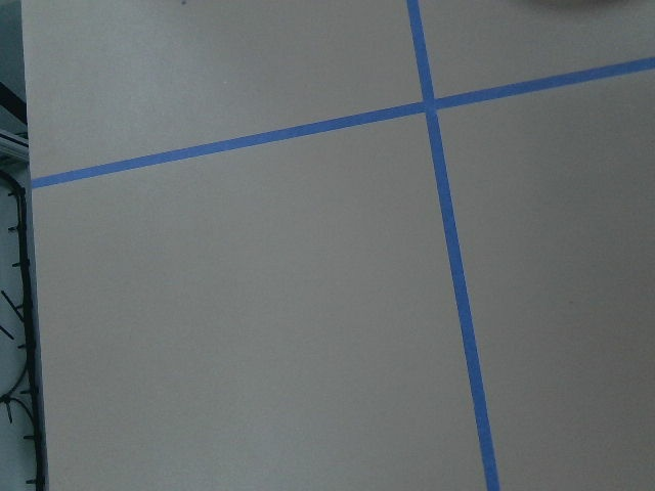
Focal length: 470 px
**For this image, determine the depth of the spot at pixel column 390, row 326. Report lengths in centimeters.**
I'd estimate 41.1 cm.

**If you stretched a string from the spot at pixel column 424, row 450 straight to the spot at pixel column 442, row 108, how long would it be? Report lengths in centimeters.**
That's roughly 29.4 cm.

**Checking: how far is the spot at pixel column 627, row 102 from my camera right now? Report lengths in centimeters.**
Depth: 39.3 cm.

